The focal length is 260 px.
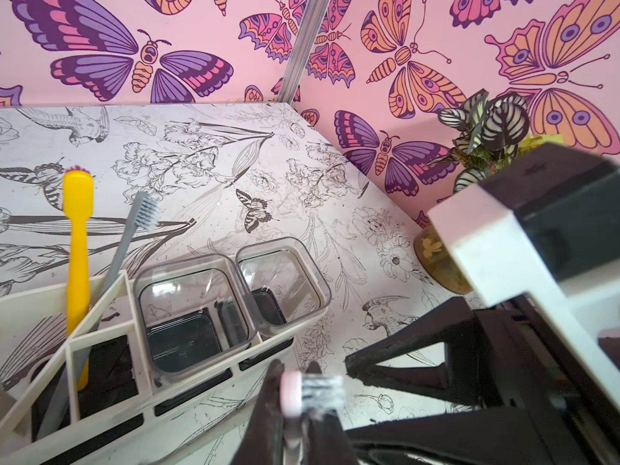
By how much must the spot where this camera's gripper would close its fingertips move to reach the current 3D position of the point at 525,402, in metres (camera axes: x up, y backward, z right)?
(-0.013, -0.012, 0.089)

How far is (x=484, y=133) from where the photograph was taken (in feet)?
1.256

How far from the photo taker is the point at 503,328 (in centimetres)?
13.5

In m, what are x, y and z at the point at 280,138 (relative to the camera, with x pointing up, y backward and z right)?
(0.210, -0.617, -0.073)

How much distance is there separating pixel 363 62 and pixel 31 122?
0.642m

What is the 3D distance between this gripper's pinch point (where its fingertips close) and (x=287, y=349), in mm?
211

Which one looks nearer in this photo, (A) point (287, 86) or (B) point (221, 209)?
(B) point (221, 209)

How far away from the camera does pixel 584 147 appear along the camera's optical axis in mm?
467

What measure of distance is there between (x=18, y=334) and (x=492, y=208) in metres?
0.350

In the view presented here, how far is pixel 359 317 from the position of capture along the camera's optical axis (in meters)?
0.391

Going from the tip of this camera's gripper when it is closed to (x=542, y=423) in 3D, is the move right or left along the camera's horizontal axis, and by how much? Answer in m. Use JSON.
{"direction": "right", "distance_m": 0.091}

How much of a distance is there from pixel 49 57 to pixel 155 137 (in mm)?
172

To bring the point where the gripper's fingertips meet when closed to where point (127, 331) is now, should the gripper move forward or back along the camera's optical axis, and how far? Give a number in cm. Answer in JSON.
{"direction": "forward", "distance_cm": 6.7}

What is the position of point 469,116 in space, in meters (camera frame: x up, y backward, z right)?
(0.173, -0.425, 0.253)

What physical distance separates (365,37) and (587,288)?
69.1 cm

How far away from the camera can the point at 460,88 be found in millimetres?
537

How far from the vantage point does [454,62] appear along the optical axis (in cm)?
52.8

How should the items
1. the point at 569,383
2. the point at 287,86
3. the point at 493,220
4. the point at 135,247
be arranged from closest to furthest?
the point at 493,220, the point at 569,383, the point at 135,247, the point at 287,86

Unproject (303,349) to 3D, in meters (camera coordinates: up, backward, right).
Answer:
(-0.135, -0.323, -0.008)

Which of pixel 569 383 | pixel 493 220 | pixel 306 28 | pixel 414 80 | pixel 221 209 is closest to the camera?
pixel 493 220

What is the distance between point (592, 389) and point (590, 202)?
7.8 centimetres

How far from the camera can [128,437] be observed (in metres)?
0.197

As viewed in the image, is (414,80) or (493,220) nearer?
(493,220)

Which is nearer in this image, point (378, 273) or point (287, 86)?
point (378, 273)

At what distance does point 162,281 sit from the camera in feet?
0.653

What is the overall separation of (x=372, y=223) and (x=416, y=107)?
268 mm

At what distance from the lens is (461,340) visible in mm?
150
